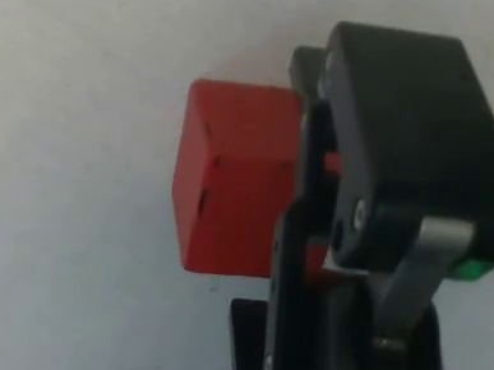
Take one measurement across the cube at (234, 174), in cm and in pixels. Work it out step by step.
Physical span ≈ 6.6 cm
Opposite edges: (222, 274), (246, 84)
Apparent span = √((246 − 222)² + (274 − 84)²) = 192 px
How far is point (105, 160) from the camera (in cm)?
28.7
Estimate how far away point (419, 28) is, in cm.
26.5
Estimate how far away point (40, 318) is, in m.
0.34
